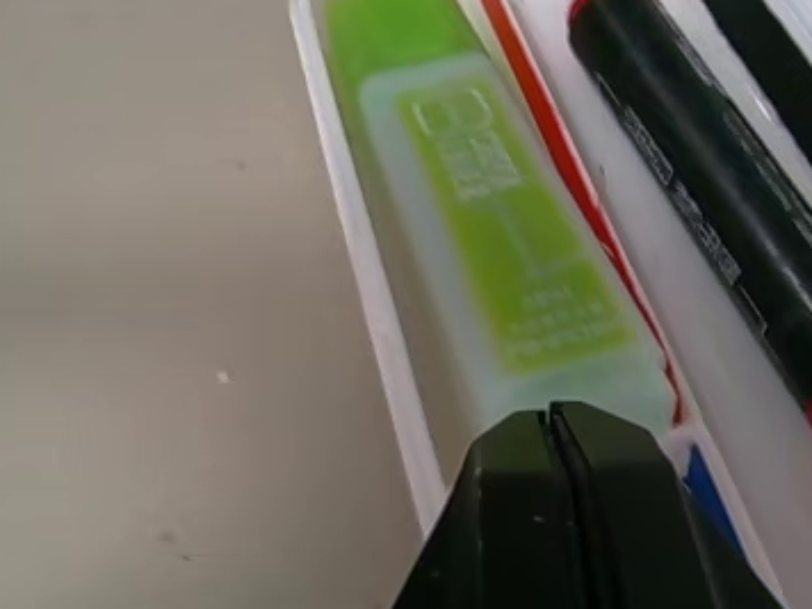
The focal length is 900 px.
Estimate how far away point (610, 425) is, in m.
0.089
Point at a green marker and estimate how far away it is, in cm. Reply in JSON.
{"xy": [539, 318], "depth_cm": 12.7}
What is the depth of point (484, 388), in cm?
12.4
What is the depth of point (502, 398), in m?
0.123
